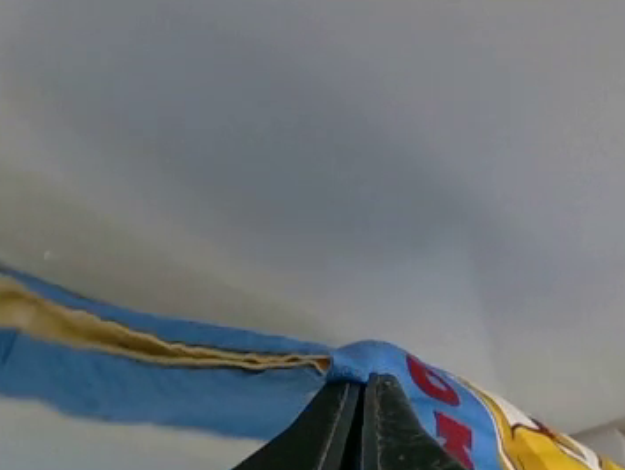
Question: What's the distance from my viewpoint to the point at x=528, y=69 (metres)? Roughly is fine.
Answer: 0.38

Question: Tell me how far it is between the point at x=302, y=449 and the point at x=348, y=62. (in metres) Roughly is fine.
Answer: 0.30

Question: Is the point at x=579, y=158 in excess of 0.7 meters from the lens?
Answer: no

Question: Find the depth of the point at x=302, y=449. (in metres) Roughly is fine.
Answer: 0.10

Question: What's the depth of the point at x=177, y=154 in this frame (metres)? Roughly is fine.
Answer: 0.44

